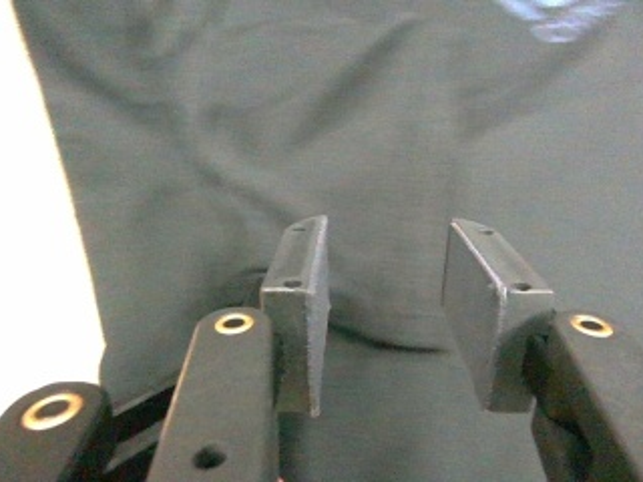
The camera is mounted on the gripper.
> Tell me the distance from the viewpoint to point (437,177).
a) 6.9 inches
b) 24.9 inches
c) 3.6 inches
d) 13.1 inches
a) 6.9 inches
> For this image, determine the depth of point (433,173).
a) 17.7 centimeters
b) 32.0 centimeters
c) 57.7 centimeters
a) 17.7 centimeters
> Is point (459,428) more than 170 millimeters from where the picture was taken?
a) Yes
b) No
b) No
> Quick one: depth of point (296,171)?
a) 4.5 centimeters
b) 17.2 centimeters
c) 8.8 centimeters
b) 17.2 centimeters
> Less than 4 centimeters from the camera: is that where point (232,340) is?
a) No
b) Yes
a) No
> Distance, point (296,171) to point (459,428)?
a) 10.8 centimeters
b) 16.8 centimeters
a) 10.8 centimeters
